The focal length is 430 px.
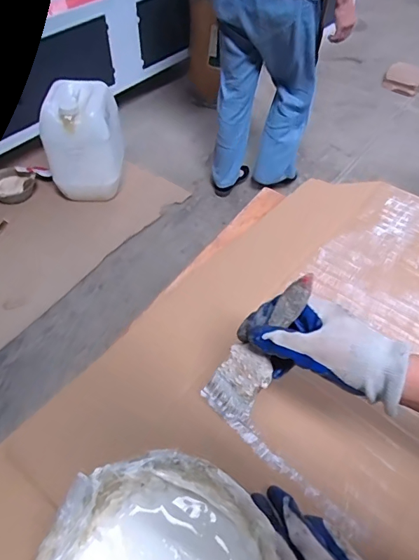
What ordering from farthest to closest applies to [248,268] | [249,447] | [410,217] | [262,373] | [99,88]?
[99,88]
[410,217]
[248,268]
[249,447]
[262,373]

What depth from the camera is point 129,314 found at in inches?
64.01

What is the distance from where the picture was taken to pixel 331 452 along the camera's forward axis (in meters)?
0.461

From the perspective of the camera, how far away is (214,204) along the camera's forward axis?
198.0 cm

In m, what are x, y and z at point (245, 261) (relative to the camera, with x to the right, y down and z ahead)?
(0.058, -0.030, 0.690)

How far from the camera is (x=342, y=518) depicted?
0.419 metres

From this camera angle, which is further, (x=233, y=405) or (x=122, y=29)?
(x=122, y=29)

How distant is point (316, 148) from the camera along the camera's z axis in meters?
2.304

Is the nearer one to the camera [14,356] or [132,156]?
[14,356]

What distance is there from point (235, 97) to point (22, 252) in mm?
1078

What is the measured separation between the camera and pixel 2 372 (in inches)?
55.04

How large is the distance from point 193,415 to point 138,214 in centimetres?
157.9

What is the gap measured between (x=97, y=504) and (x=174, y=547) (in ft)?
0.260

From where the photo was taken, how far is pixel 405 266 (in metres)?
0.674

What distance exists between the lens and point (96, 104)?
5.536 feet

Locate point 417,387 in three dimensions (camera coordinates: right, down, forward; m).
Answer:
(0.168, 0.087, 0.348)

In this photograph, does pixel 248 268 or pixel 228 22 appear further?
pixel 228 22

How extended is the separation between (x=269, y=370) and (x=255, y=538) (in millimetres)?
142

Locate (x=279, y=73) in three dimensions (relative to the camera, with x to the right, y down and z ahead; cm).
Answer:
(26.9, -79.7, 166.3)

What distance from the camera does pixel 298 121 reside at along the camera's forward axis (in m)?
1.785

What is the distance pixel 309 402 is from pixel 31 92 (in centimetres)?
203.1

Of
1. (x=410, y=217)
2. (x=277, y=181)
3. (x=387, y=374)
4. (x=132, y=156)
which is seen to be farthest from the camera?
(x=132, y=156)

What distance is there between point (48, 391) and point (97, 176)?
902 mm
